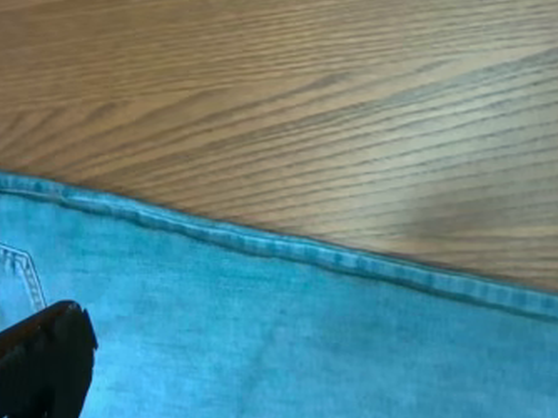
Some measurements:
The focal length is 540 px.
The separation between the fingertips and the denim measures 12.4 inches.
